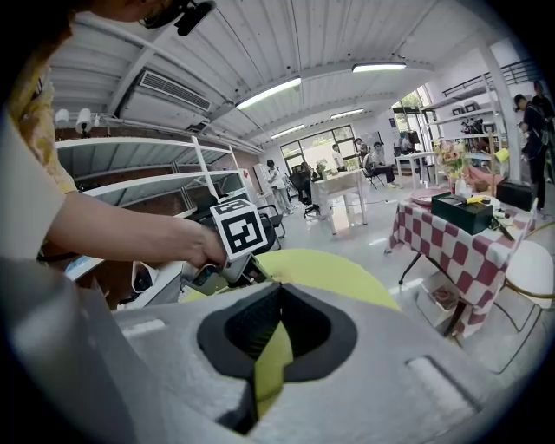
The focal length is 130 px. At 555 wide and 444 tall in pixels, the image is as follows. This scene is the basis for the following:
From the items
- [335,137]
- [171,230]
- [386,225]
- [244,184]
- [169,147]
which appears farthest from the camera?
[335,137]

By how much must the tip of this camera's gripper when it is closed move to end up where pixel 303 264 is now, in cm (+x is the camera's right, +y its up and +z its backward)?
(7.4, -8.4, -26.2)

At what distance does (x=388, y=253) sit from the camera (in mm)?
744

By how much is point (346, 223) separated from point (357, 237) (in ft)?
1.612

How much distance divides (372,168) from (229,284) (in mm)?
4058

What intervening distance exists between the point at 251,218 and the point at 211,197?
4.961 ft

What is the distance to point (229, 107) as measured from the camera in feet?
6.902

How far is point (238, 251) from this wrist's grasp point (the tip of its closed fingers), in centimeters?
9.1

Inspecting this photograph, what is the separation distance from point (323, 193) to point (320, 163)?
0.399 metres

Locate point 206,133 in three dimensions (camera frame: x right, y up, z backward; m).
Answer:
(-1.599, 1.815, -2.359)

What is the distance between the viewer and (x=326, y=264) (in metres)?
0.335

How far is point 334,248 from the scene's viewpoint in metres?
1.548

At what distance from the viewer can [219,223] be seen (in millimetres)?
170

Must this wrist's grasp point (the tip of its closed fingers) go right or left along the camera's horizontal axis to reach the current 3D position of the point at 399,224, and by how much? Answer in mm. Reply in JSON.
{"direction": "right", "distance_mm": 725}

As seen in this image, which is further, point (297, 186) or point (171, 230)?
point (297, 186)

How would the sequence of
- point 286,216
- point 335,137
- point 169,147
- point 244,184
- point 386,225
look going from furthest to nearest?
point 335,137, point 286,216, point 244,184, point 386,225, point 169,147

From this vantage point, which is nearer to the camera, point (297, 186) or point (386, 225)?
point (386, 225)

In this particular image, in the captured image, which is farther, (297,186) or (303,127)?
(303,127)

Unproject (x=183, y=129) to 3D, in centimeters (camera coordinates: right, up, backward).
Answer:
(-182.7, 165.5, -186.7)

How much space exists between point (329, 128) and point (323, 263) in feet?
19.235

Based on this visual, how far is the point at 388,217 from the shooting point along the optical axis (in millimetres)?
1681

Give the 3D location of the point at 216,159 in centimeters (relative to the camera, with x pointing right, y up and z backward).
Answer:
(-130.6, 118.9, -240.2)

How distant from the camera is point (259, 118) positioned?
10.951ft

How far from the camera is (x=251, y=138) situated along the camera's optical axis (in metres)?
4.041

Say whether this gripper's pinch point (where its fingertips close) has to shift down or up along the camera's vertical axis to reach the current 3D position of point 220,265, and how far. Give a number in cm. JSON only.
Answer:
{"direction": "down", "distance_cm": 2.4}

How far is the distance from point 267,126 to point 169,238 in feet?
15.943

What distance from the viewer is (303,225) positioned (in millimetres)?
2590
